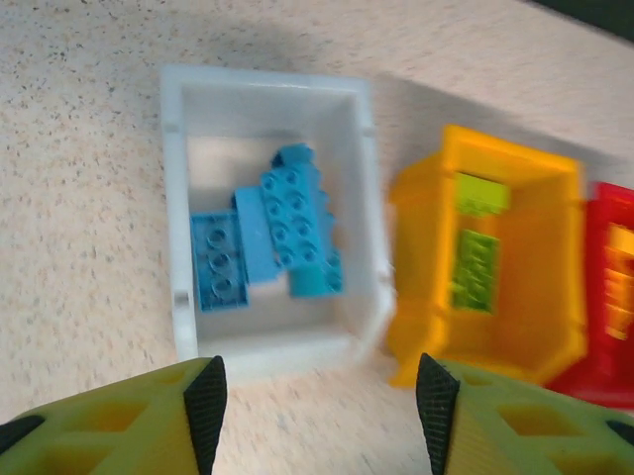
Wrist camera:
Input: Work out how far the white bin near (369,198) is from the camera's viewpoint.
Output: Somewhere near 23 centimetres.
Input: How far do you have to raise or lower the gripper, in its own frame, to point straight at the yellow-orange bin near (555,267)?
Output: Move 7 centimetres down.
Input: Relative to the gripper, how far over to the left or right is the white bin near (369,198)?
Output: Should be 3 centimetres to the right.
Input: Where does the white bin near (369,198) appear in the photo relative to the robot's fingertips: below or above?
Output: The white bin near (369,198) appears above the robot's fingertips in the photo.
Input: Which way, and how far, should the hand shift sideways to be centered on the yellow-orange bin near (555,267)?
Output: That's 17 centimetres to the right.
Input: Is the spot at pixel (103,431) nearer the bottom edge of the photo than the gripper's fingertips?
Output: Yes.
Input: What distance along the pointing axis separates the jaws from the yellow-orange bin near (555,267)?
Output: Approx. 17 centimetres.
